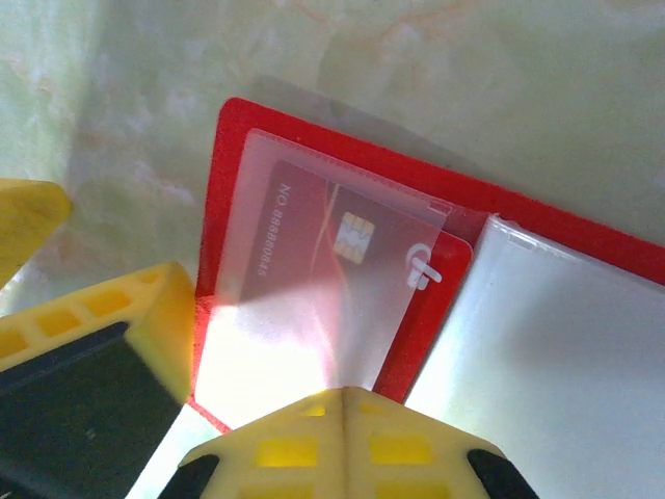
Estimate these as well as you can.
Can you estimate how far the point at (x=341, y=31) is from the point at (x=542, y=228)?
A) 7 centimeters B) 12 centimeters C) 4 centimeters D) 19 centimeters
A

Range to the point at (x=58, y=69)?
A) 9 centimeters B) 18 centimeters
B

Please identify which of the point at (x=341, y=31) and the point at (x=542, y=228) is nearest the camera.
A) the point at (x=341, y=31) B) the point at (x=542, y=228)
B

